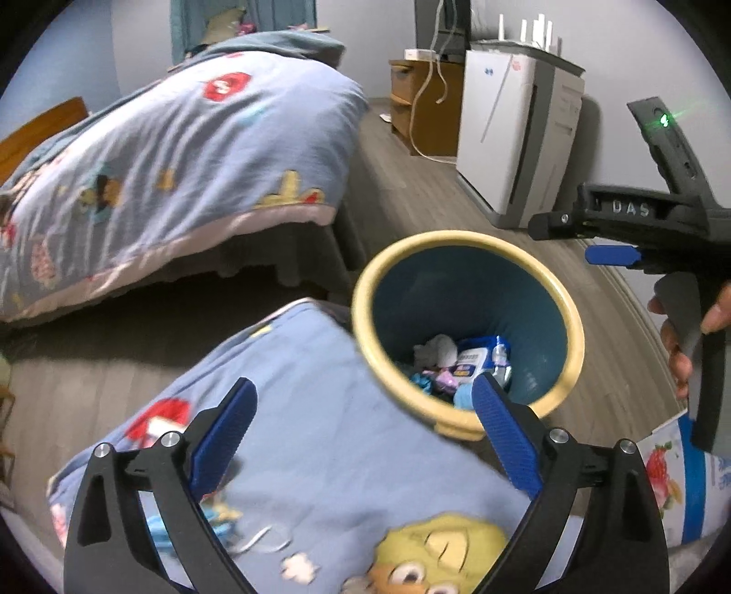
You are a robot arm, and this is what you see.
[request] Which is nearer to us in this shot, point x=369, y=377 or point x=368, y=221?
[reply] point x=369, y=377
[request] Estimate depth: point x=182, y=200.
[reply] about 324 millimetres
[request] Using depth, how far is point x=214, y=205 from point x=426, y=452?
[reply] about 355 millimetres
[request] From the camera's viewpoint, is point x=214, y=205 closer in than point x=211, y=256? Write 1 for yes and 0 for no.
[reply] 1
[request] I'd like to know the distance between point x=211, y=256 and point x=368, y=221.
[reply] about 520 millimetres
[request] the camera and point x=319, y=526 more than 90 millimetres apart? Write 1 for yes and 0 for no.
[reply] 1
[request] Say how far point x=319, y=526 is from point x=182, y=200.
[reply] about 426 millimetres
